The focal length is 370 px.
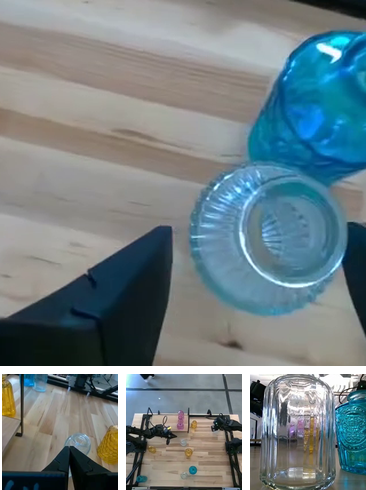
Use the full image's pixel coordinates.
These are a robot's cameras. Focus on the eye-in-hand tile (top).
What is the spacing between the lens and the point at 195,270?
22.1 centimetres

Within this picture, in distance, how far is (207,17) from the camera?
0.251 meters

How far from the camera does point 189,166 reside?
232 mm

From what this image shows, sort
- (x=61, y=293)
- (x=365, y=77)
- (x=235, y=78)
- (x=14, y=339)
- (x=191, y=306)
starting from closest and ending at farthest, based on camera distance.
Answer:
(x=14, y=339)
(x=61, y=293)
(x=365, y=77)
(x=191, y=306)
(x=235, y=78)

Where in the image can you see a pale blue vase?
[272,237]

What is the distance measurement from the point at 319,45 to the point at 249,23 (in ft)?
0.368

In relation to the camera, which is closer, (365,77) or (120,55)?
(365,77)

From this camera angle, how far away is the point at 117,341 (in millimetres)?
67

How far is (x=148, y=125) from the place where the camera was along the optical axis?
238 mm

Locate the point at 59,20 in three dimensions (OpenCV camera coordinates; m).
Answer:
(-0.081, -0.107, 0.251)

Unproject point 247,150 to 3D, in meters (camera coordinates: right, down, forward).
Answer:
(0.041, -0.021, 0.233)

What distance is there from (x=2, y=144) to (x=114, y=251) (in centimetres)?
9.4

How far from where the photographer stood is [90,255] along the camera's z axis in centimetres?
22.3

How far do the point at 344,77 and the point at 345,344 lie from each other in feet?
0.519

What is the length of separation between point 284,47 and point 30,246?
204 mm

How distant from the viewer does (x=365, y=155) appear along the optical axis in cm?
14.5

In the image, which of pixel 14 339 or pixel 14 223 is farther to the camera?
pixel 14 223

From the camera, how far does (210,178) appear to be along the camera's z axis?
0.231 metres
